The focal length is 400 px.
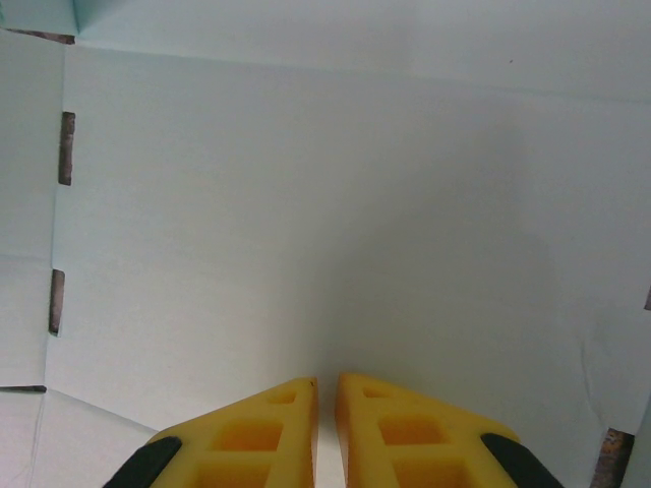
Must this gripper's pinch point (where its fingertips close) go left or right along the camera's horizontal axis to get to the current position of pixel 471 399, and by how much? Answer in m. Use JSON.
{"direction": "right", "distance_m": 0.030}

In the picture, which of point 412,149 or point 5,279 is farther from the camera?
point 5,279

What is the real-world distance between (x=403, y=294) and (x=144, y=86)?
0.272ft

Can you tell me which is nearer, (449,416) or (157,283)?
(449,416)

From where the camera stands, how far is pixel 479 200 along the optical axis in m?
0.081

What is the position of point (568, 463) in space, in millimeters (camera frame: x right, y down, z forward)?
(50, 45, 81)

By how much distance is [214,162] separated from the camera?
98mm

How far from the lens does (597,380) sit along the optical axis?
78mm

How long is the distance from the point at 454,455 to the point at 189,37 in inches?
4.10

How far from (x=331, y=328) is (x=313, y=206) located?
0.029 metres

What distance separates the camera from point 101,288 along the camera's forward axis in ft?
0.366

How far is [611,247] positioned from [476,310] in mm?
28

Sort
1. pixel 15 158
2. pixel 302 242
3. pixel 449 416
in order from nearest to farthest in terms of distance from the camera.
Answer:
1. pixel 449 416
2. pixel 302 242
3. pixel 15 158

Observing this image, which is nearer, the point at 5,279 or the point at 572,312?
the point at 572,312

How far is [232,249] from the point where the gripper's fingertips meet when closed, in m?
0.042

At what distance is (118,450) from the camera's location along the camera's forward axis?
11.5cm

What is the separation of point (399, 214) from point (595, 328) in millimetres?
45

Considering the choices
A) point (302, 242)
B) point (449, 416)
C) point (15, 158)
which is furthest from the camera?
point (15, 158)

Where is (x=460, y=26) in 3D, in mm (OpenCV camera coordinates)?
(27, -44, 79)

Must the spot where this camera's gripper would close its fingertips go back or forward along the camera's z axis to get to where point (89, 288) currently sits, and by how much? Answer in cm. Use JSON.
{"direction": "forward", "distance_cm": 2.0}

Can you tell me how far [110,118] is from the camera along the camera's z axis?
0.106 metres

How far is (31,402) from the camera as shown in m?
0.123

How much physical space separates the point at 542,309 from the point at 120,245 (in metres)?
0.105

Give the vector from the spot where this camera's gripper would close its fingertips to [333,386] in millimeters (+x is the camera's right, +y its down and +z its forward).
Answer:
(0, -1, 1)

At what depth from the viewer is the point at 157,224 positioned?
10.4 cm

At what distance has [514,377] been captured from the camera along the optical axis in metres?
0.082

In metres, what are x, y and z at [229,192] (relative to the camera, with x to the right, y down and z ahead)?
(-0.024, -0.013, 0.097)
